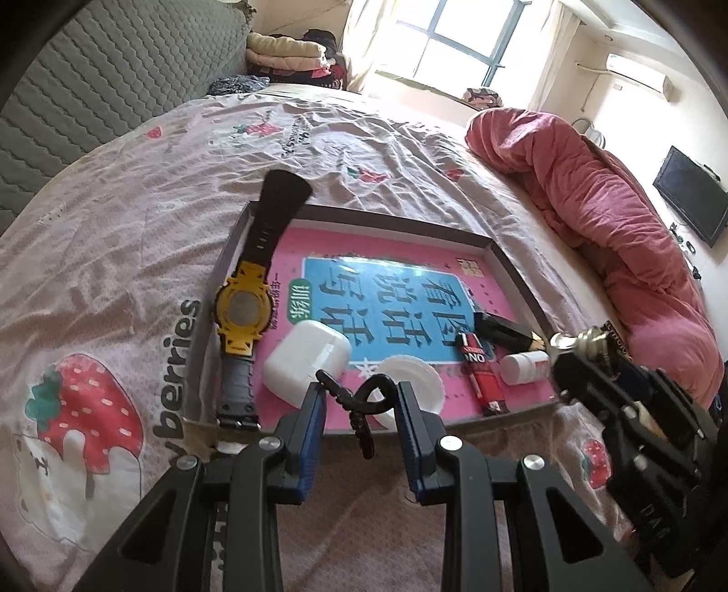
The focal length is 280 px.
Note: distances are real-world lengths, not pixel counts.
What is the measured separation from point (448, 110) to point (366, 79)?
0.976m

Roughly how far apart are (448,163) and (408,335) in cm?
54.3

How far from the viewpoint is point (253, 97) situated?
652mm

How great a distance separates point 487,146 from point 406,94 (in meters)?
2.039

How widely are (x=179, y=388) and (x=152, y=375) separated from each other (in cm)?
2.4

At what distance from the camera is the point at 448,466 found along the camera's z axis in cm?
7.2

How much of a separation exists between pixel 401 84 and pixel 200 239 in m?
2.874

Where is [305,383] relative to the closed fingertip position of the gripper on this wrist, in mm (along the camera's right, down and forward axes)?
(-32, 3, 27)

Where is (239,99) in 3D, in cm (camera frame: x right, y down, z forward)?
(-38.3, -68.3, 60.9)

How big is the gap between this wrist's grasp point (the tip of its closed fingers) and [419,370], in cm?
6.8

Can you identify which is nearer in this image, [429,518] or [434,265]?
[429,518]

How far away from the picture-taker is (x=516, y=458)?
18.6 centimetres

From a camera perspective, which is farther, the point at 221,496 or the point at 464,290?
the point at 464,290

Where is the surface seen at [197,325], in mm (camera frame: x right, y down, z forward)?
(-102, 4, 151)

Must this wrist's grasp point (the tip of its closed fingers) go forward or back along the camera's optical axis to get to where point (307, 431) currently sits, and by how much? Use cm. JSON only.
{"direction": "back", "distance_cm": 4.3}

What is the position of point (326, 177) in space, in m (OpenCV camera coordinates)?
(-0.053, -0.211, 0.377)

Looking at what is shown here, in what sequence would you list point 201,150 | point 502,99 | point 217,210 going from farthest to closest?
point 502,99 > point 201,150 > point 217,210

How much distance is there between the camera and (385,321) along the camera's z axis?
23.1 centimetres

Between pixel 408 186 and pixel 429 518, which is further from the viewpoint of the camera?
pixel 408 186

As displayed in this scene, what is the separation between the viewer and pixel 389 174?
0.447 meters

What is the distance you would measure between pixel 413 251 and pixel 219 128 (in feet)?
1.687

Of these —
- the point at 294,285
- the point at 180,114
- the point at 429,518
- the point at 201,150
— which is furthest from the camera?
the point at 180,114

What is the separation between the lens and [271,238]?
14.9 centimetres

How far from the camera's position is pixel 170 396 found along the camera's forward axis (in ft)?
0.486

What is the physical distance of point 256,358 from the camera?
0.591ft

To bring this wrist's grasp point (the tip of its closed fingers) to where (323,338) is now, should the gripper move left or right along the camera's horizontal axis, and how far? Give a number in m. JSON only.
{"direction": "left", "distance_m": 0.024}

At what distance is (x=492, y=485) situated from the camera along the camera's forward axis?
64 mm
